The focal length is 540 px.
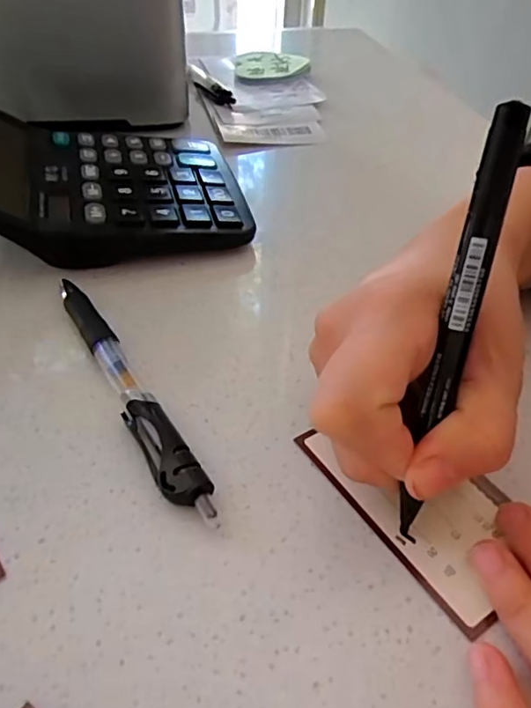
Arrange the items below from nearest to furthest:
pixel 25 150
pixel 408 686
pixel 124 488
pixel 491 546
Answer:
pixel 408 686, pixel 491 546, pixel 124 488, pixel 25 150

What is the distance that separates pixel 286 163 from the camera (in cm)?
38.9

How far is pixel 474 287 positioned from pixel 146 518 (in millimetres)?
126

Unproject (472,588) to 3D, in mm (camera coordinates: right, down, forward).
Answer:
(65, 74, 164)

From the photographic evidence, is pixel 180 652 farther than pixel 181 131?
No

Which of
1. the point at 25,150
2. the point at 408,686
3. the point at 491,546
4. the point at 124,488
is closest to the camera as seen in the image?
the point at 408,686

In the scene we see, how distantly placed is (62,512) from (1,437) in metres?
0.044

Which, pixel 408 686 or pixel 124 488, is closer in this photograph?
pixel 408 686

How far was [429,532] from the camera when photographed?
178 millimetres

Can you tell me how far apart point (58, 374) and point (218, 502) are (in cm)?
9.3

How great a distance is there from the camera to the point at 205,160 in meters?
0.334

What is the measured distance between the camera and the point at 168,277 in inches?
10.99

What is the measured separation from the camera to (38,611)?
15.7cm

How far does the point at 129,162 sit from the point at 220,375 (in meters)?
0.156

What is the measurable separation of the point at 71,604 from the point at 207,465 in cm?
6.3

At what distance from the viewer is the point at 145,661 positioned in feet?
0.487

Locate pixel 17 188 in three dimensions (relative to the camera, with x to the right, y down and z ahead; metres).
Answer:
(-0.121, -0.080, 0.272)

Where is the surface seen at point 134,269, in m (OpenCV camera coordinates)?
(-0.067, -0.043, 0.281)

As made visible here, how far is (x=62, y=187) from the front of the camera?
28.8 cm

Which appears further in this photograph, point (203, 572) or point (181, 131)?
point (181, 131)

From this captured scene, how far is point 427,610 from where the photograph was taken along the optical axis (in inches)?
6.29

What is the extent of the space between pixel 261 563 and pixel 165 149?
26.0 centimetres

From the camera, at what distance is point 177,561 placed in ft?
0.557
